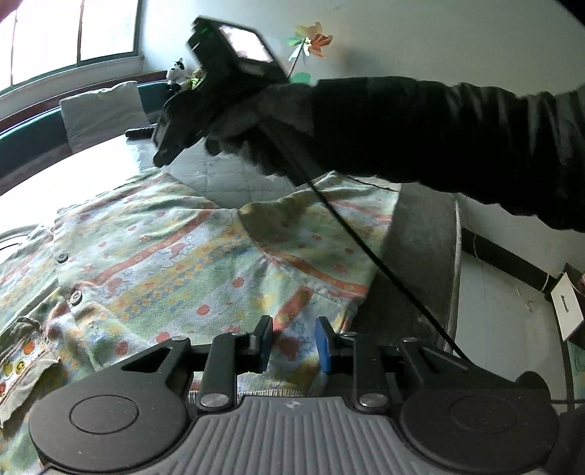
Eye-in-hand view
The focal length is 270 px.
more distant: the spot at (382, 58) or the patterned button-up shirt near (176, 263): The spot at (382, 58)
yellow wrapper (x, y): Not in the image
the spot at (504, 250) camera range: 127.9cm
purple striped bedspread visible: Nope
deeper of the spot at (409, 304) and the spot at (285, 59): The spot at (285, 59)
